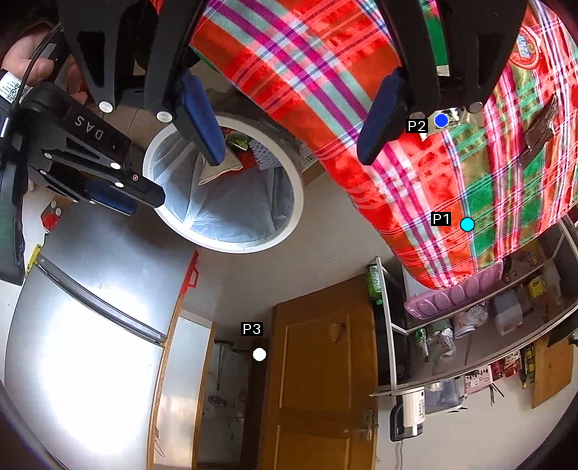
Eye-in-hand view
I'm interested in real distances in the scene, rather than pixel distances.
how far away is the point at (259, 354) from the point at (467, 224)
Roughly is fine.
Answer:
2924 millimetres
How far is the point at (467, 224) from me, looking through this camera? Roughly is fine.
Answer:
240 millimetres
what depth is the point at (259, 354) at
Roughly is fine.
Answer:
2494 millimetres
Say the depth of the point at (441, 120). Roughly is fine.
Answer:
143 millimetres
